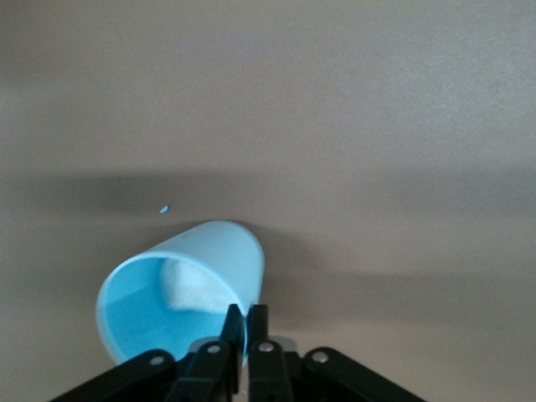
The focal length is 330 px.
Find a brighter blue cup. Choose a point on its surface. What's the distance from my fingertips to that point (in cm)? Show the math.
Where the fingertips would meet: at (248, 320), depth ≈ 16.4 cm
Brighter blue cup: at (166, 299), depth ≈ 20.3 cm
Forward = object depth − fingertip depth = 20.3 − 16.4 = 3.9 cm
Right of the fingertips ≈ -5.5 cm
Down from the fingertips ≈ 0.1 cm
Distance = √(forward² + right² + down²) = √(3.9² + (-5.5)² + 0.1²) = 6.7 cm
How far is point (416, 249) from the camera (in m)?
0.21
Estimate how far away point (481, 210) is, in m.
0.20
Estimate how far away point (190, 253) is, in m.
0.15
